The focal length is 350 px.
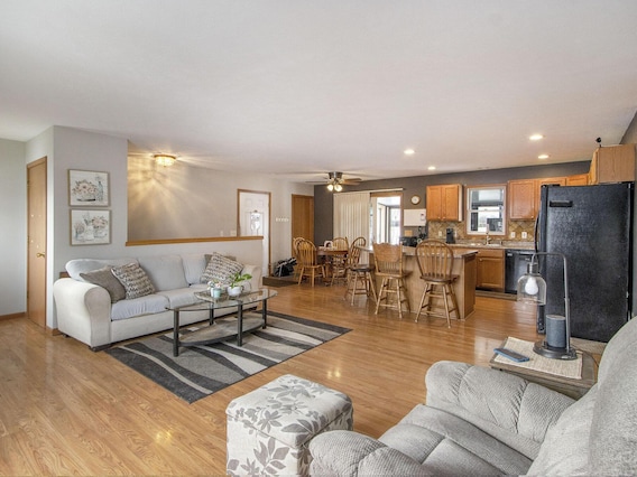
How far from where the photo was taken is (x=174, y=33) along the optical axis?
6.82ft

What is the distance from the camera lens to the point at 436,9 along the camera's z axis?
1.87 m

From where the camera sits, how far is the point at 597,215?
3765mm

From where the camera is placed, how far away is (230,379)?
9.65ft

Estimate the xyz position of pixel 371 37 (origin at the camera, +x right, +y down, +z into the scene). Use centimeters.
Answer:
(32, -122, 215)

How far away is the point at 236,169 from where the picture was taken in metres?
7.24

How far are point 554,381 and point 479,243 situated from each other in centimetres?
598

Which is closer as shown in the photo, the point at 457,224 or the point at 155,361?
the point at 155,361

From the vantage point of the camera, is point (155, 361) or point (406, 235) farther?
point (406, 235)

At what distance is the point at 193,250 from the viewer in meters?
5.35

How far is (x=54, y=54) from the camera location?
234cm

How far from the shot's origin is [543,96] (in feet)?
10.4

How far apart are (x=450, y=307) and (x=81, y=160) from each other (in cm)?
512

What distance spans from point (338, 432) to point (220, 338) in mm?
2779

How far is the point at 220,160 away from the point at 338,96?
3.60 metres

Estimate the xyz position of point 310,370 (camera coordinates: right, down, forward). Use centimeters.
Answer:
(-8, 117, 315)

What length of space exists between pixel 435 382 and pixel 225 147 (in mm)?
4436

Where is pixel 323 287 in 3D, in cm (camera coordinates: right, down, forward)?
(10, 100, 726)

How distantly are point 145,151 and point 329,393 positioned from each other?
502 cm

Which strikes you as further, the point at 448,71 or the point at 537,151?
the point at 537,151

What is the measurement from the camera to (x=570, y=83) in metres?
2.88

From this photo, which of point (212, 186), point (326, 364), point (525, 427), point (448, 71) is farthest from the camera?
point (212, 186)

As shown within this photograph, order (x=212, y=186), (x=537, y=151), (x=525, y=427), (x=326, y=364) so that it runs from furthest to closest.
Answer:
(x=212, y=186)
(x=537, y=151)
(x=326, y=364)
(x=525, y=427)
